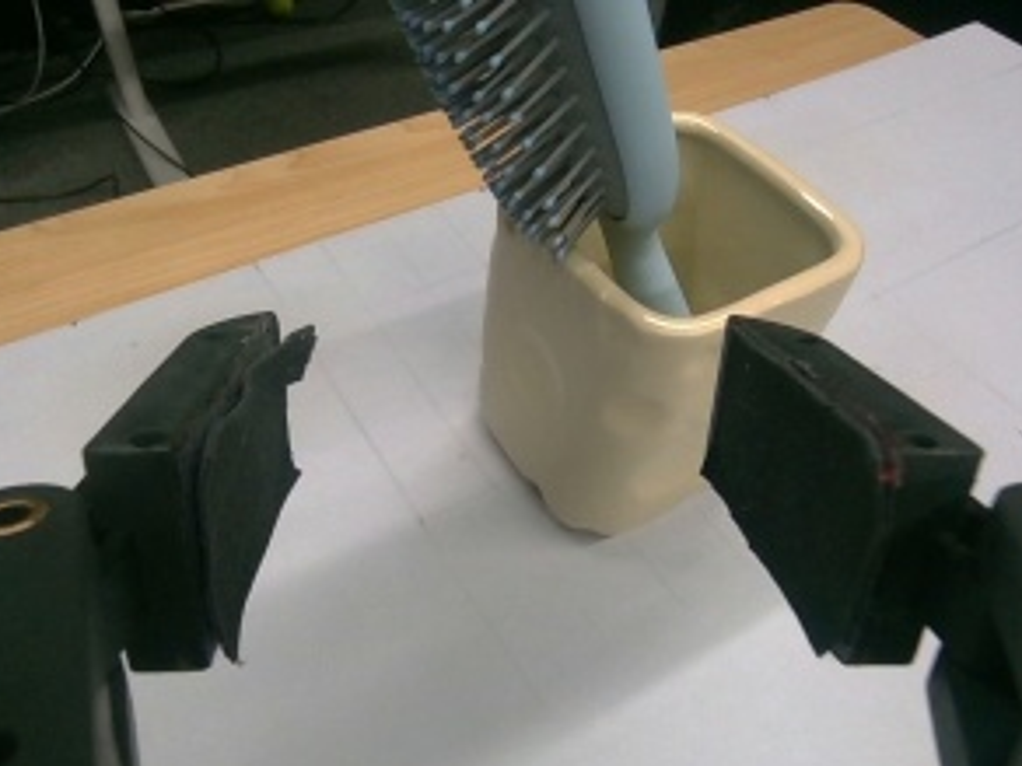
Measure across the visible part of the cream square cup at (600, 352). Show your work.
Physical size: about 12.5 cm
Endpoints: (514, 464), (758, 148)
Size in pixels = sqrt((758 - 514)^2 + (464 - 148)^2) = 399 px
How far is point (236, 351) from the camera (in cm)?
9.8
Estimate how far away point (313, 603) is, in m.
0.245
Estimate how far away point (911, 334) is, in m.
0.337
